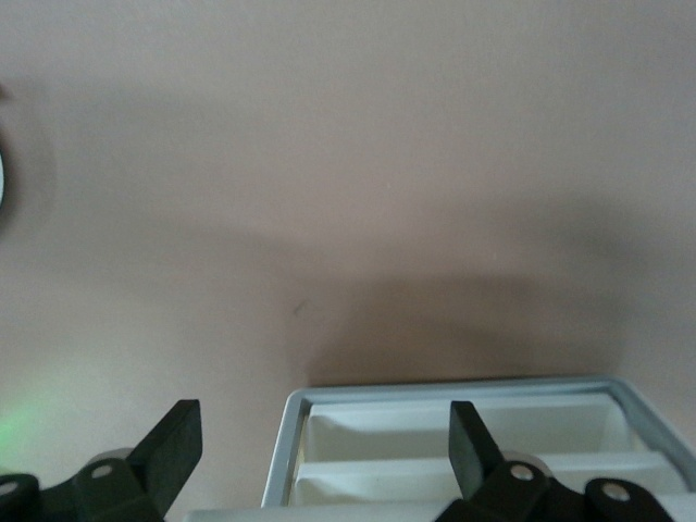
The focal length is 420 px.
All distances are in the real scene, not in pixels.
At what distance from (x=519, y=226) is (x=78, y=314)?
36.9 centimetres

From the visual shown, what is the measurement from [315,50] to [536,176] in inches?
6.84

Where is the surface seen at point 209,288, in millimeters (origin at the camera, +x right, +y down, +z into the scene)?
(-116, 19, 343)

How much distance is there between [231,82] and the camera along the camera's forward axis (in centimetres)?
28.2

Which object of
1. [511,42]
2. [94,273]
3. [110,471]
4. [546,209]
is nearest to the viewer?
[110,471]

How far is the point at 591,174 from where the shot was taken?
294mm

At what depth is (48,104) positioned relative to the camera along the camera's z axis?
0.961 ft

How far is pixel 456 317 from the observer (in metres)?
0.34

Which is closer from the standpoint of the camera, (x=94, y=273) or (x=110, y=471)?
(x=110, y=471)

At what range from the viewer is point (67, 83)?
28.7 cm

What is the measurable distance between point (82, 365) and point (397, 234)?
1.013 ft

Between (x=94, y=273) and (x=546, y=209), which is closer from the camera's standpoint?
(x=546, y=209)

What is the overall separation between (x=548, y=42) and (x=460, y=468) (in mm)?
259

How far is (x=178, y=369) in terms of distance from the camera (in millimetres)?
376

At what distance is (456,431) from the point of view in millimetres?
140

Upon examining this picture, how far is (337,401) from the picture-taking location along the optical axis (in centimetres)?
35.9

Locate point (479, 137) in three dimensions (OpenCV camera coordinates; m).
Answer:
(0.087, -0.088, 0.288)
